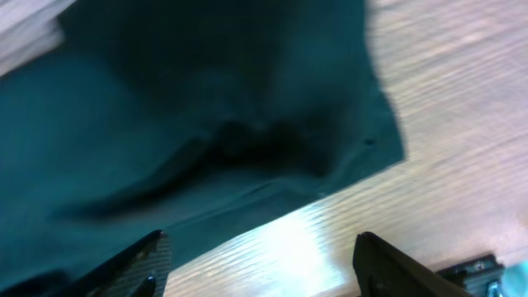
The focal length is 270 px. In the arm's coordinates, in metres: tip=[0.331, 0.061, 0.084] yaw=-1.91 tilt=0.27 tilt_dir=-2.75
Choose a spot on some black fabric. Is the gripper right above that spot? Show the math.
Black fabric: pixel (200, 115)
Going straight down, the gripper lands at: (236, 120)
Gap right in the image ≈ -0.021 m
Gap up in the image ≈ 0.005 m
Image right, in the arm's axes = (cos(yaw), sin(yaw)) = (cos(-1.91), sin(-1.91)) = (-0.333, -0.943)
Image up, in the arm's axes = (-sin(yaw), cos(yaw)) = (0.943, -0.333)
Move = gap right × image right + gap up × image up = -0.021 × (-0.333, -0.943) + 0.005 × (0.943, -0.333) = (0.012, 0.018) m
New position = tip + move = (0.331, 0.061) + (0.012, 0.018) = (0.343, 0.079) m
Length of the move = √(0.012² + 0.018²) = 0.022 m
Lined up (within 0.02 m)? 0.022 ≥ 0.02, so no
